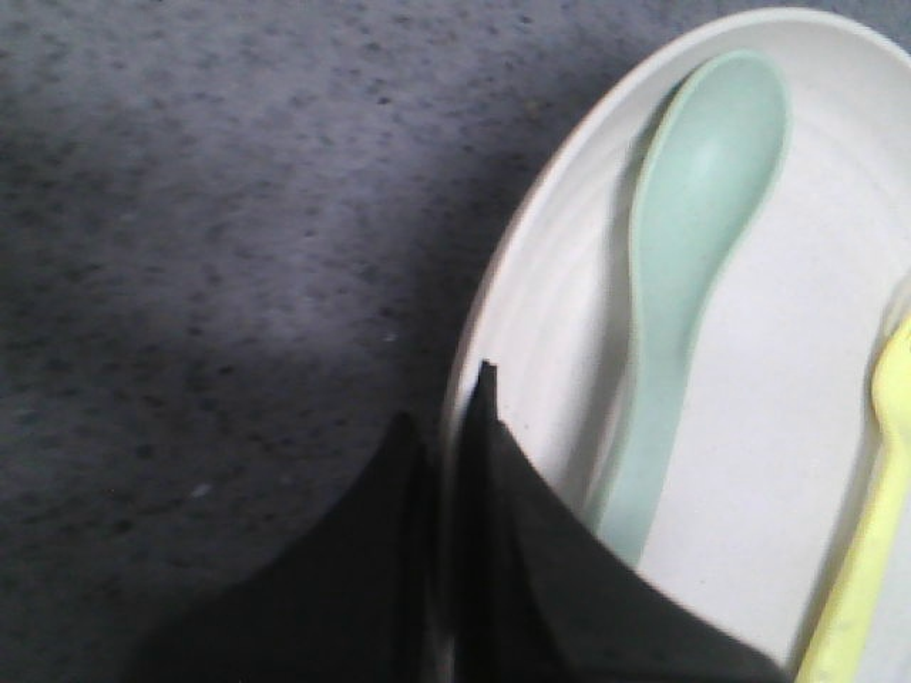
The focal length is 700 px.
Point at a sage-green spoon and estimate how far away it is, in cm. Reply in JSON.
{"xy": [713, 160], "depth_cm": 17.8}
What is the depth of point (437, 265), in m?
0.171
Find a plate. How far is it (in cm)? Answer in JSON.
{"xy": [776, 437], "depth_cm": 19.6}
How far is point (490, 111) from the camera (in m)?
0.185
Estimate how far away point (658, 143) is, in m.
0.169
